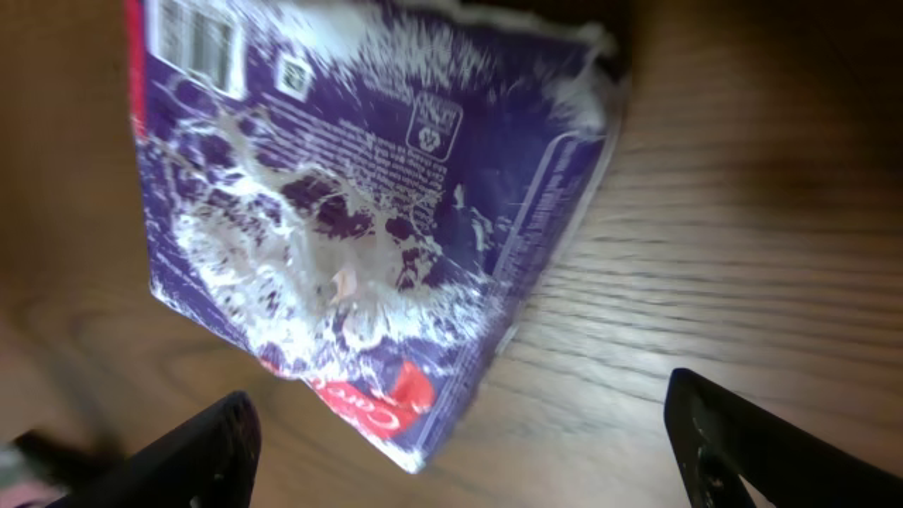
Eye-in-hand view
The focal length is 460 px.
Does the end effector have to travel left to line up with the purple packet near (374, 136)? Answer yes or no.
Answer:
yes
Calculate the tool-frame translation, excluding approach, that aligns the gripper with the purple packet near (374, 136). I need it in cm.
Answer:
1.5 left, 5.4 up
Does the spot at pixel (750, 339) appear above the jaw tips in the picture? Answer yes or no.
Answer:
yes
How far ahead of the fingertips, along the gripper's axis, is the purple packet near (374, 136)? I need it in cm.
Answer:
2.4
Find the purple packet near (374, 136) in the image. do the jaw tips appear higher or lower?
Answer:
lower
